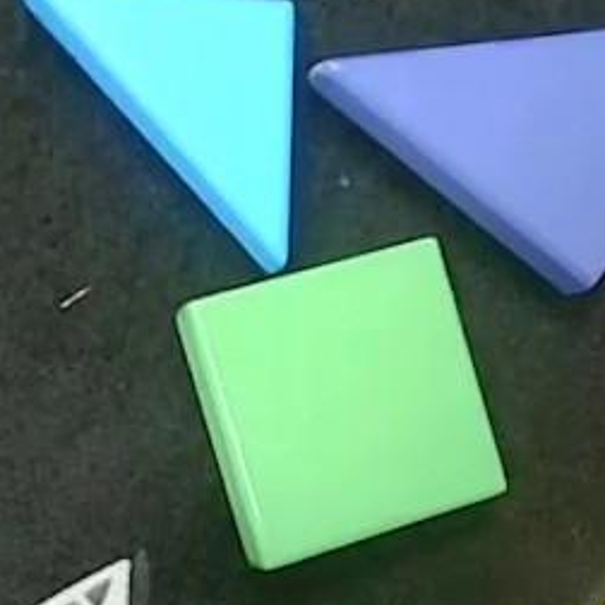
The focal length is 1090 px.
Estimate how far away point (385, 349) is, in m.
0.140
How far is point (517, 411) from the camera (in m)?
0.152
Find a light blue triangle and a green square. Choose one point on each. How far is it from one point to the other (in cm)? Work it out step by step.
Light blue triangle: pixel (188, 90), depth ~ 13.6 cm
Green square: pixel (339, 399), depth ~ 13.9 cm
Offset across the image ~ 4.3 cm
Depth offset = 13.9 - 13.6 = 0.3 cm
Straight-line distance = sqrt(offset across the image**2 + depth offset**2) = sqrt(4.3**2 + 0.3**2) = 4.3 cm
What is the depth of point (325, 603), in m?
0.147
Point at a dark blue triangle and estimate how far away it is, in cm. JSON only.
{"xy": [548, 128], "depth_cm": 14.4}
